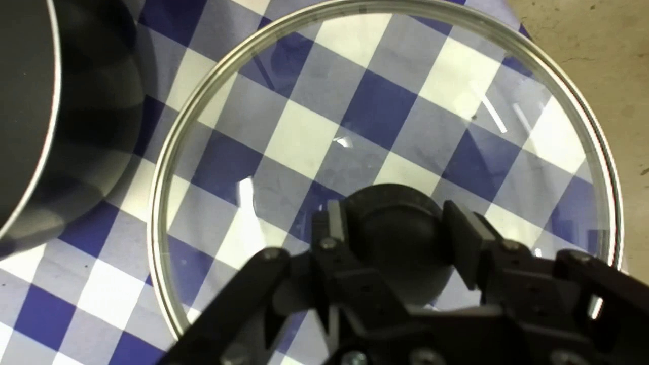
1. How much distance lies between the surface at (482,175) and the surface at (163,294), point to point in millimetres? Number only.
218
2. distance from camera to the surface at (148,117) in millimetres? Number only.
272
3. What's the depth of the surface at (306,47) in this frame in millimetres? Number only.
258
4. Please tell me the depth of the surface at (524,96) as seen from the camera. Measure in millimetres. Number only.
256
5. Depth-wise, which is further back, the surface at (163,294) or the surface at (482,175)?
surface at (482,175)
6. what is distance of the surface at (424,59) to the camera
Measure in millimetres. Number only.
255
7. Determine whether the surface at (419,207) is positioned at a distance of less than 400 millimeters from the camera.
yes
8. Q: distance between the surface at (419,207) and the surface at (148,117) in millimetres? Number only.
211
